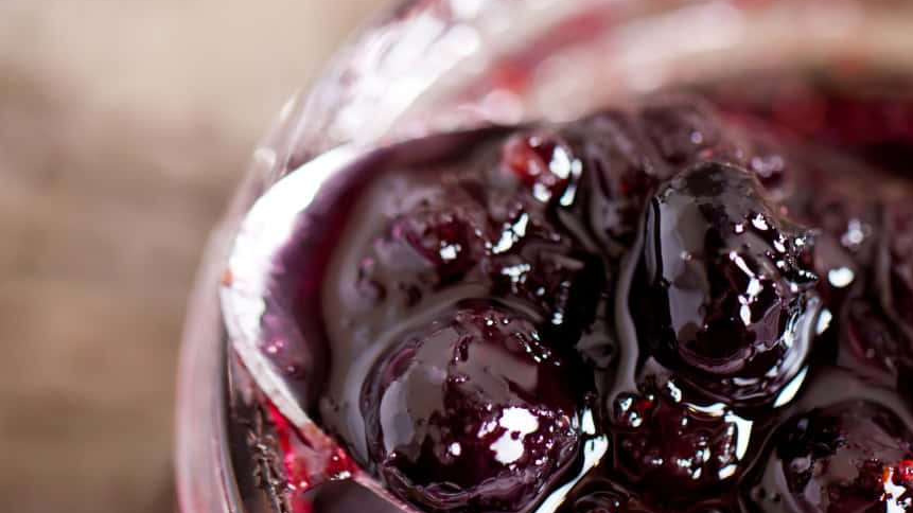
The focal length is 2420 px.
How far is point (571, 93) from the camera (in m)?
0.18
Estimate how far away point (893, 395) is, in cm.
13.6
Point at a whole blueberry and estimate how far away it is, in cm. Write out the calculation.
Location: (723, 283)
Edge pixels: (694, 166), (759, 400)
Apparent size = √((759 - 694)² + (400 - 166)²) = 243 px
True size ≈ 1.3 cm
Distance = focal length × true size / apparent size = 2420 × 1.3 / 243 = 12.9 cm
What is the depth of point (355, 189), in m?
0.14
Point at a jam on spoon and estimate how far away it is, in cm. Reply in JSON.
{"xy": [665, 356], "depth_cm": 13.2}
